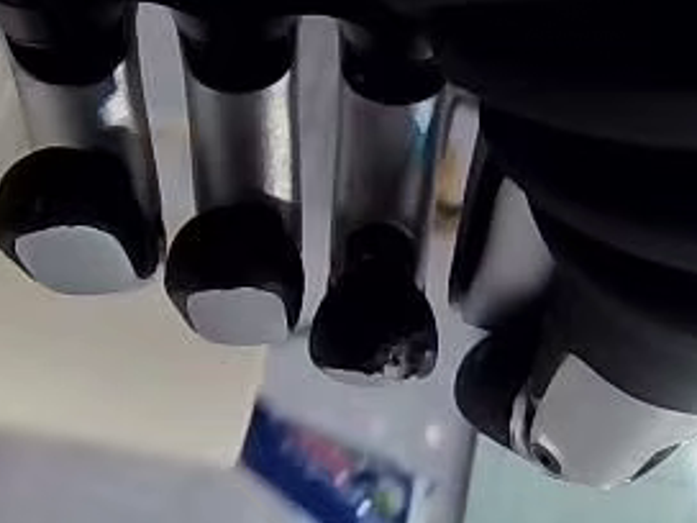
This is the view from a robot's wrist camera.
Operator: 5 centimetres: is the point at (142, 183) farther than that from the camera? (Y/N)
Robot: Y
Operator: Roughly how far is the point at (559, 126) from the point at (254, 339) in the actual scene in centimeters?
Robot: 7.0
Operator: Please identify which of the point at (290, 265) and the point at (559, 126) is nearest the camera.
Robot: point at (559, 126)
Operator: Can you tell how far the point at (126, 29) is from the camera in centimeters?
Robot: 10.8
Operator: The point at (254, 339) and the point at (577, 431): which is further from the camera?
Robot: point at (254, 339)
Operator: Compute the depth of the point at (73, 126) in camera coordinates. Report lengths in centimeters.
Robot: 11.1
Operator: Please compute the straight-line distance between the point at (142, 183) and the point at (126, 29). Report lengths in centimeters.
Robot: 2.1
